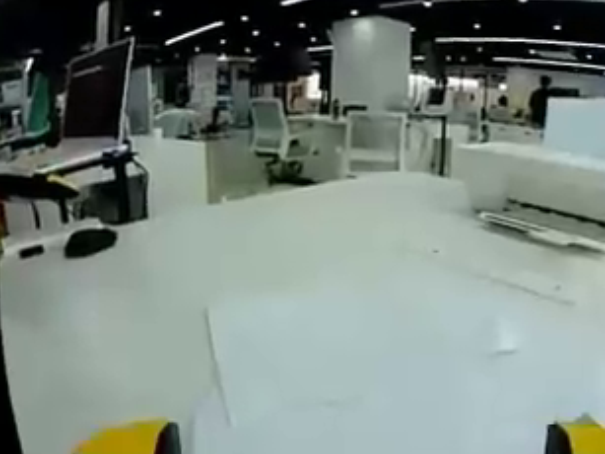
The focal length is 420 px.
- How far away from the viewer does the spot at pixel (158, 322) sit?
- 43.7 cm.
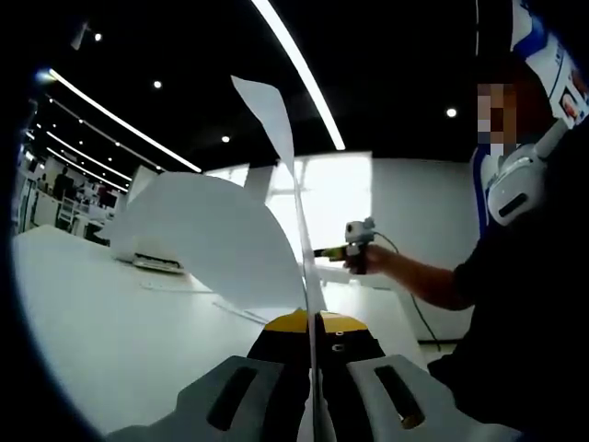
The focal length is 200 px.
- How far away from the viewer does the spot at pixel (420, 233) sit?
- 207.6 cm.
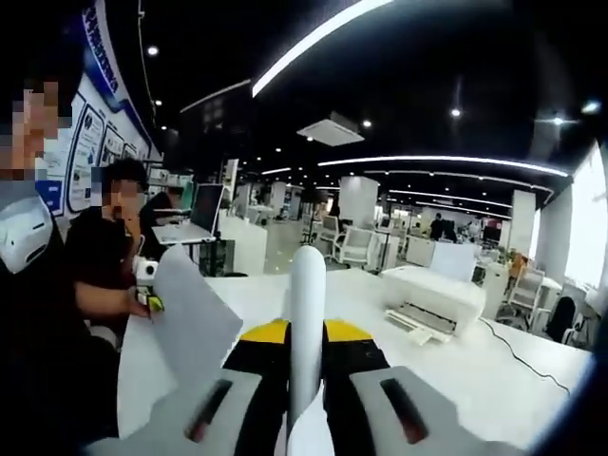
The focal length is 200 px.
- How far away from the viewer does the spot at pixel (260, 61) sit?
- 166.0 cm.
